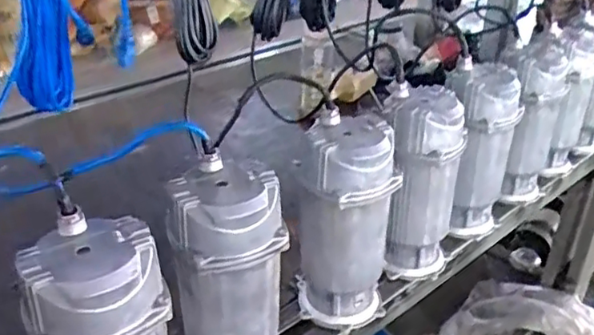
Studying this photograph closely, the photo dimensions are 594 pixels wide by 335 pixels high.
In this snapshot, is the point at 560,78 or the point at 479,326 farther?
the point at 479,326

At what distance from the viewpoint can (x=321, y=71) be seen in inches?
61.62

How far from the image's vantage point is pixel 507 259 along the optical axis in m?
2.028

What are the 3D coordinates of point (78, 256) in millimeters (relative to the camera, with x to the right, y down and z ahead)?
(-207, 84, 558)

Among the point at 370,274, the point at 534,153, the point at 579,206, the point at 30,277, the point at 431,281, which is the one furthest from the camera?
the point at 579,206

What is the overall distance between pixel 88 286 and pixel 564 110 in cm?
99.6

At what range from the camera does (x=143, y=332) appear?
1.840ft

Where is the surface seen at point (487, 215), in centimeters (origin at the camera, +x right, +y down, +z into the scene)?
(35.5, 8.9, 110.2)

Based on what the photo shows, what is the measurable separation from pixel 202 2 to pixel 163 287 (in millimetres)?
464

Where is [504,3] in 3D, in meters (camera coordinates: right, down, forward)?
(0.587, -0.462, 1.667)

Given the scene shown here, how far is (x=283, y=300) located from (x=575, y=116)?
75.0cm

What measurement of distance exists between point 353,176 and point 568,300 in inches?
53.16

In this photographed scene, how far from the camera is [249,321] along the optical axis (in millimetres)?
702

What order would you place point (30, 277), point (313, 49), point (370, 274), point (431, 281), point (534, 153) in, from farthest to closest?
point (313, 49)
point (534, 153)
point (431, 281)
point (370, 274)
point (30, 277)

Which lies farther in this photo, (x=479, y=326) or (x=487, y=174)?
(x=479, y=326)

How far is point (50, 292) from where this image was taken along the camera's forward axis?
52.5 cm

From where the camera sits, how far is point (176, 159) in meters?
1.237

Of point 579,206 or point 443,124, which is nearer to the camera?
point 443,124

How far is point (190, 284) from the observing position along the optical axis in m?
0.661

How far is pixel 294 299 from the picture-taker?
3.045 feet

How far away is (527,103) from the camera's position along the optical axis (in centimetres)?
105.4

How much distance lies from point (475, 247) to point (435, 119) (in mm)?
353

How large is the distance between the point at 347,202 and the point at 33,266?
376 mm
